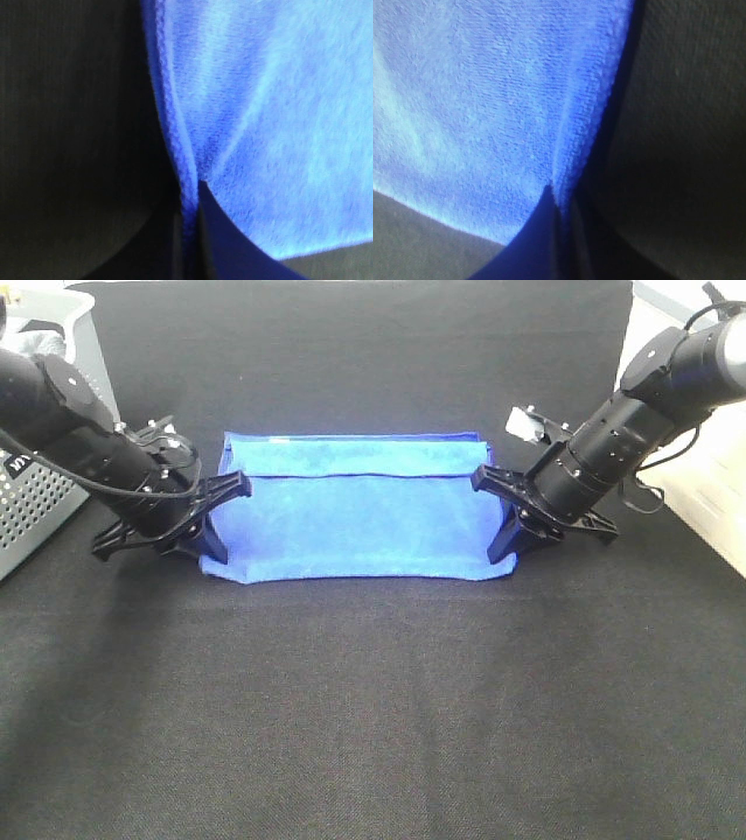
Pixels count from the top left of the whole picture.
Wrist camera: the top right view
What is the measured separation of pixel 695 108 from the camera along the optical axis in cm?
9.5

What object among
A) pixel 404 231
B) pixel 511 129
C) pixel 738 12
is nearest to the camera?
pixel 738 12

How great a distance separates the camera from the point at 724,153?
0.10m

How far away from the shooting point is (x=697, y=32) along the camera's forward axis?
0.09 m

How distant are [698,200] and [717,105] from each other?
0.03m

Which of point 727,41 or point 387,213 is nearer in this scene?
point 727,41

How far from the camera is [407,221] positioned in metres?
0.18

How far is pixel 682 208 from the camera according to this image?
10.6cm

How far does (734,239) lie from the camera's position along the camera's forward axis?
100 mm

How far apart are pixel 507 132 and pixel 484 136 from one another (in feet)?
0.04

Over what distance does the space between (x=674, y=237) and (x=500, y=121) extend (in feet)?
0.23

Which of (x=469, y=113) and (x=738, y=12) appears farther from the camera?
(x=469, y=113)

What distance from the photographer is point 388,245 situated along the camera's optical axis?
19.6cm

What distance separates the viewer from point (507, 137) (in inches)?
5.14

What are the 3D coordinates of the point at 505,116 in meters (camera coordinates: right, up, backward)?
(-0.019, 0.008, -0.128)

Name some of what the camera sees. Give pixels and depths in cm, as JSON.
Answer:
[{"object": "towel", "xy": [488, 103], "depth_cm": 13.0}]

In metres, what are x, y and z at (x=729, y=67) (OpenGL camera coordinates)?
(0.041, 0.017, -0.087)
